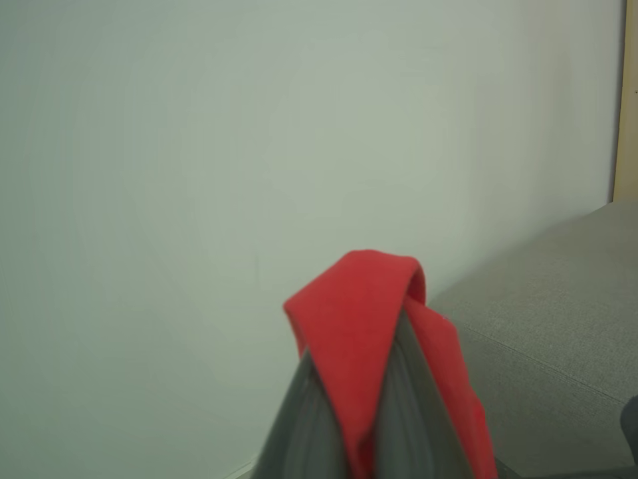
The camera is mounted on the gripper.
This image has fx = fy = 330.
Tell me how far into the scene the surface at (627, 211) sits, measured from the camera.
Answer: The estimated depth of the surface at (627, 211) from the camera is 32.2 inches.
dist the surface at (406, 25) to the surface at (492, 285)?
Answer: The real-world distance between the surface at (406, 25) and the surface at (492, 285) is approximately 22.6 inches.
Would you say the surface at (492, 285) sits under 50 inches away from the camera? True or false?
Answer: true
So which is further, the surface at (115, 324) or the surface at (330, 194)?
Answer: When the surface at (115, 324) and the surface at (330, 194) are compared by camera distance, the farther is the surface at (330, 194).
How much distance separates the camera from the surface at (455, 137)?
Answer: Relative to the camera, the surface at (455, 137) sits at a depth of 31.1 inches.
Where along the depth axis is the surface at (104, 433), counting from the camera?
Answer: The camera is separated from the surface at (104, 433) by 20.9 inches.
